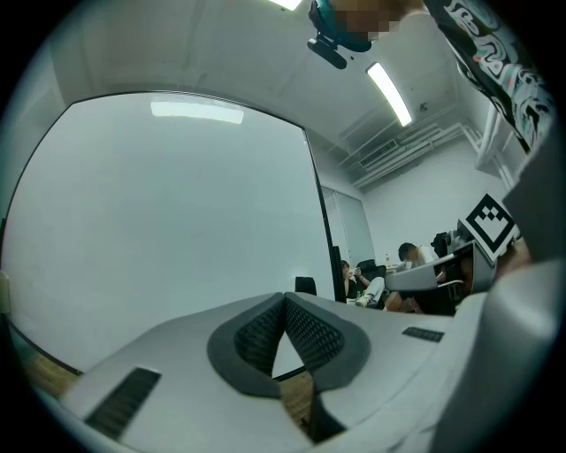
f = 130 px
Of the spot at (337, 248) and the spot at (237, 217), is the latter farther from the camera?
No

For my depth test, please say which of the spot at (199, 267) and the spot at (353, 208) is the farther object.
The spot at (353, 208)

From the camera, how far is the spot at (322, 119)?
Approximately 6.7 ft

